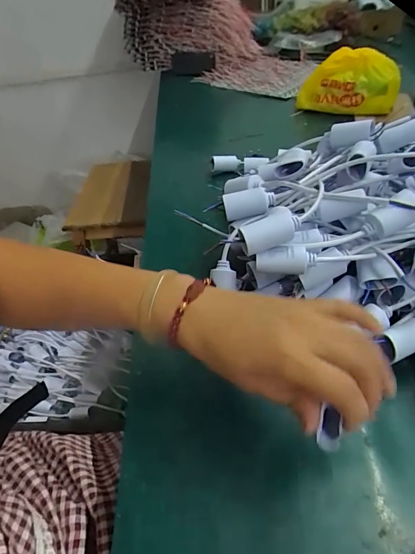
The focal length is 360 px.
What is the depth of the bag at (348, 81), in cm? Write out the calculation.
Endpoints: (299, 88), (400, 88)
Actual size ≈ 21.2 cm
Size in the image = 400 - 299 = 101 px
Depth = focal length · actual size / size in the image = 360 · 21.2 / 101 = 75.6 cm
